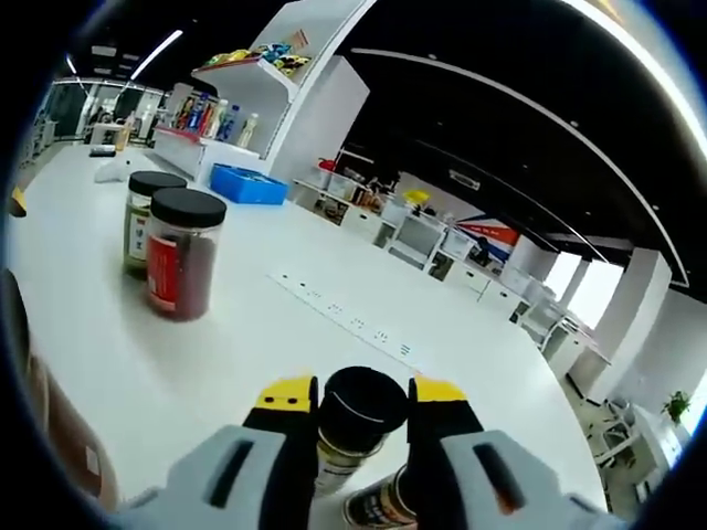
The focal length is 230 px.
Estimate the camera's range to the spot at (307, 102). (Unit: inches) 84.1
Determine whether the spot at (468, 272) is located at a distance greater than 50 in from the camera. Yes
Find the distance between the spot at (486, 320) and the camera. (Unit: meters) 0.679
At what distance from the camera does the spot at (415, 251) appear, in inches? 86.7
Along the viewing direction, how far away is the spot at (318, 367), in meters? 0.237
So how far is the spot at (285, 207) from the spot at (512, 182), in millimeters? 4768
